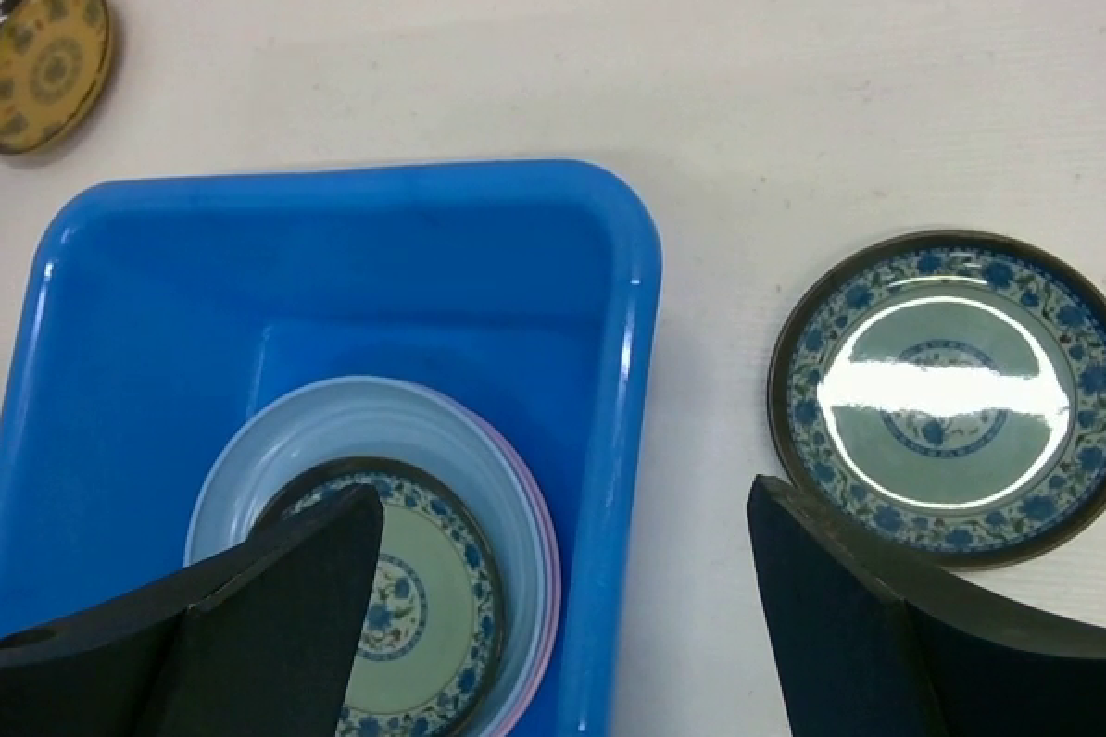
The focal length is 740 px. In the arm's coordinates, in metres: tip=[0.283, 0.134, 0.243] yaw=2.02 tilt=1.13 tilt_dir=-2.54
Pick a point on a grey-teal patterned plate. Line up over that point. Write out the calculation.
Grey-teal patterned plate: pixel (953, 391)
Spot straight below the gripper: (721, 538)
Error right in the image ≈ 0.107 m
Error up in the image ≈ 0.061 m
Image right, in the arm's axes = (cos(yaw), sin(yaw)) = (cos(2.02), sin(2.02)) = (-0.434, 0.901)
Image up, in the arm's axes = (-sin(yaw), cos(yaw)) = (-0.901, -0.434)
Move = error right × image right + error up × image up = 0.107 × (-0.434, 0.901) + 0.061 × (-0.901, -0.434) = (-0.101, 0.070) m
New position = tip + move = (0.283, 0.134) + (-0.101, 0.070) = (0.182, 0.204) m
Length of the move = √((-0.101)² + 0.070²) = 0.123 m
Lined up to begin with (within 0.02 m)? 0.123 ≥ 0.02, so no
